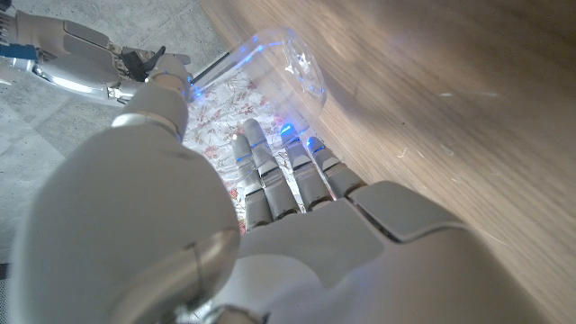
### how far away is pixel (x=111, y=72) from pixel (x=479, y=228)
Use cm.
40.1 centimetres.

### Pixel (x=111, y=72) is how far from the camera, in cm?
25.8 centimetres.

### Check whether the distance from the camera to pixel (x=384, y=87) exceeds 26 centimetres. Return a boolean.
False

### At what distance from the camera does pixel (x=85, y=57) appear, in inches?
9.9 inches.

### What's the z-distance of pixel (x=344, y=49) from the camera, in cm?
14.6 centimetres.

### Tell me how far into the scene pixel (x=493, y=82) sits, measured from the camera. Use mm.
78 millimetres.

